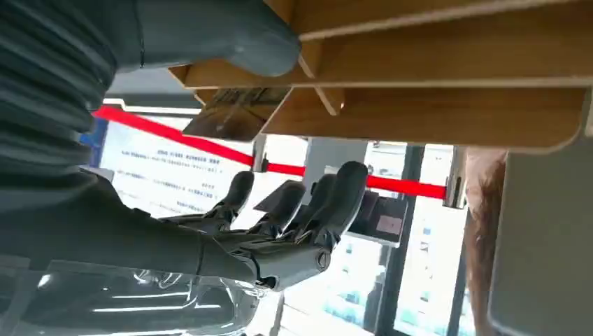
What depth does the camera see the shiny brownish card at <233, 111> at? (Unit: metres) Answer in JSON. -> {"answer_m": 0.16}
When you look at this picture and think about how far things are from the camera, which would you say is nearer, the spot at pixel <388, 17> or the spot at pixel <299, 313>? Answer in JSON. -> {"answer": "spot at pixel <388, 17>"}
Which sits further from the lens, the spot at pixel <195, 194> or the spot at pixel <484, 115>? Answer in JSON. -> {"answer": "spot at pixel <195, 194>"}
farther from camera: the spot at pixel <345, 146> or the spot at pixel <267, 320>? Answer in JSON. -> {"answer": "spot at pixel <267, 320>"}
How distant is the spot at pixel <484, 115> from the shiny brownish card at <233, 111>? (Unit: metres) Answer in JSON. -> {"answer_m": 0.12}
Checking: how far is the spot at pixel <433, 232> from my camera right now? (Unit: metres) Answer in JSON. -> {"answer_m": 3.45}
How far is it from the spot at pixel <195, 194> over to the spot at pixel <388, 17>? (Unit: metres) Answer in JSON. -> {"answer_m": 3.86}
